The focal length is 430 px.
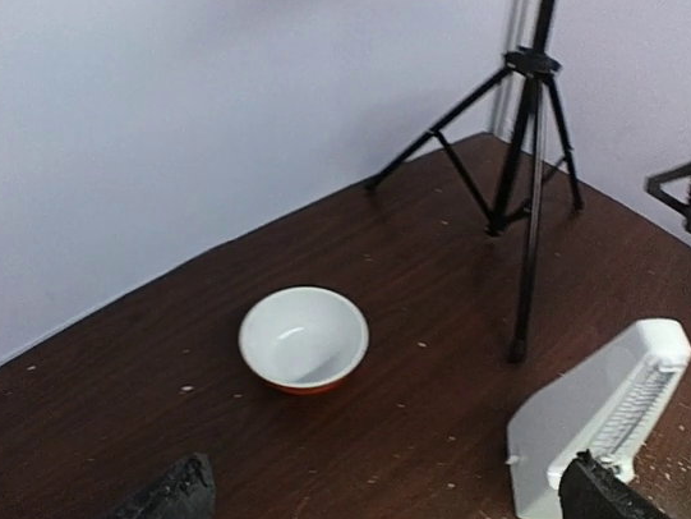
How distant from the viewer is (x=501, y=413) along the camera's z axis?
1.259 feet

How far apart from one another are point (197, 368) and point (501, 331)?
0.337m

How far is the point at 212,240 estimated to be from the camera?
0.571m

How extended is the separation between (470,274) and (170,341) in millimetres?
373

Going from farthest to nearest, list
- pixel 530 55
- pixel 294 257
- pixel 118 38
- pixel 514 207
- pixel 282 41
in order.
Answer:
pixel 514 207
pixel 294 257
pixel 282 41
pixel 530 55
pixel 118 38

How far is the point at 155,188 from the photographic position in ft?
1.569

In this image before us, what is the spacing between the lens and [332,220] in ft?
2.009

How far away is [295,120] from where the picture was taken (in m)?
0.560

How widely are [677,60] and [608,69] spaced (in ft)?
0.447

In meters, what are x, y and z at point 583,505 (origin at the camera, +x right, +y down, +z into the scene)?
(0.052, 0.055, 0.074)

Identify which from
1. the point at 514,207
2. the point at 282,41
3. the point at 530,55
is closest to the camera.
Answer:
the point at 530,55

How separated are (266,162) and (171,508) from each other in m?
0.528

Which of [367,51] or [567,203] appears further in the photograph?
[567,203]

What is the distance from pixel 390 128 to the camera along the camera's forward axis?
686 mm

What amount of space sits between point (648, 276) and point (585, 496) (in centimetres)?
59.9

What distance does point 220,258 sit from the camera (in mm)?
552

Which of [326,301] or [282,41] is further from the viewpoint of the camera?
[282,41]

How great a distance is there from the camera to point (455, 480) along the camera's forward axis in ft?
1.101

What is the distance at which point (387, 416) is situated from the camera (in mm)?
388

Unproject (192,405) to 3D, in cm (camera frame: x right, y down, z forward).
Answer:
(-15.4, 14.3, 39.2)

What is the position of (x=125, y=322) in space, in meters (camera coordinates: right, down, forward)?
(-0.266, 0.074, 0.469)

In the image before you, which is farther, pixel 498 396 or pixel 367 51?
pixel 367 51

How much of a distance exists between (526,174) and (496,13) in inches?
12.63
